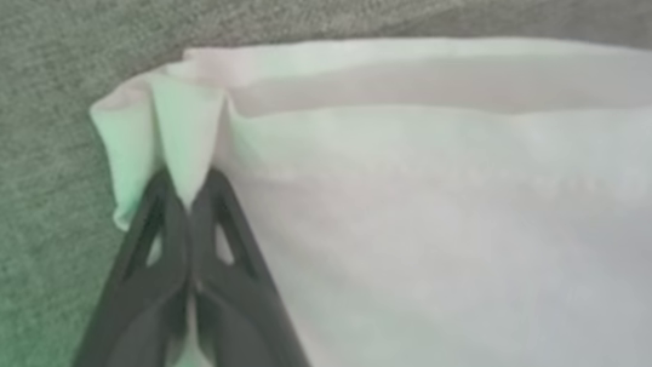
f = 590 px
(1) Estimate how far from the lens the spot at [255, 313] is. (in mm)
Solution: 75 mm.
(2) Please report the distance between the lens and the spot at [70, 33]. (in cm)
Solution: 10 cm.
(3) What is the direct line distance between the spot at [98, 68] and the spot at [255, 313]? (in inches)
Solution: 2 in.
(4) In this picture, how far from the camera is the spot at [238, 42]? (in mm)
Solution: 108 mm.
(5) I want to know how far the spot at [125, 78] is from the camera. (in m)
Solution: 0.10 m.
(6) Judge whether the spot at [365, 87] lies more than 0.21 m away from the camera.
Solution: Nope.
